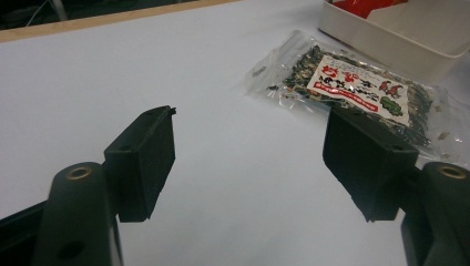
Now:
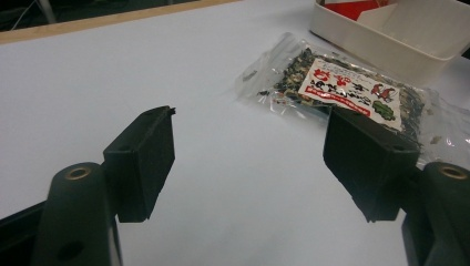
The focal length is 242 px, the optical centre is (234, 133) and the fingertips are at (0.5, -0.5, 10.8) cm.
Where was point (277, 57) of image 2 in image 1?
[286, 53]
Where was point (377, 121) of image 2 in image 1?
[385, 116]
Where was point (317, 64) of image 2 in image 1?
[325, 61]
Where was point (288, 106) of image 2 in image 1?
[297, 101]
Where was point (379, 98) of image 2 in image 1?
[387, 94]
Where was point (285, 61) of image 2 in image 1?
[294, 58]
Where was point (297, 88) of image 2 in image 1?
[306, 83]
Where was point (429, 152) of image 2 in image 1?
[436, 147]
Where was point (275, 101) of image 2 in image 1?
[284, 96]
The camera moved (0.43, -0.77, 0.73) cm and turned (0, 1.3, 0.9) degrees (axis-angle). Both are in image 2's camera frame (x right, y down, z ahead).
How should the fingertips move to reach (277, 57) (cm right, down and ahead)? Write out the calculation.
Match in image 1: (286, 53)
Lens distortion: small
With the camera's turn undone = (286, 53) rotated by (0, -1.3, -0.9) degrees = (279, 53)
Parallax in y = 53 − 57 = -4 px, too small to triangulate
Depth by eye ≈ 33.9 cm
Right of the camera = (x − centre x) × depth ÷ focal length = (277 − 234) × 33.9 ÷ 242 = 6.0 cm
Down from the camera = (y − centre y) × depth ÷ focal length = (57 − 133) × 33.9 ÷ 242 = -10.6 cm
Offset = (right, down, depth) − fingertips = (6.0, -10.6, 33.9) − (0.5, -0.5, 10.8) = (5.5, -10.1, 23.1) cm
Between the fingers? no
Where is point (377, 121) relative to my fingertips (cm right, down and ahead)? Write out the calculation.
Match in image 1: (385, 116)
Lens distortion: small
With the camera's turn undone = (385, 116) rotated by (0, -1.3, -0.9) degrees = (377, 114)
Parallax in y = 114 − 121 = -7 px, too small to triangulate
Depth by eye ≈ 26.5 cm
Right of the camera ≈ 15.8 cm
Down from the camera ≈ -1.4 cm
Offset = (right, down, depth) − fingertips = (15.8, -1.4, 26.5) − (0.5, -0.5, 10.8) = (15.3, -0.9, 15.7) cm
Between the fingers? no
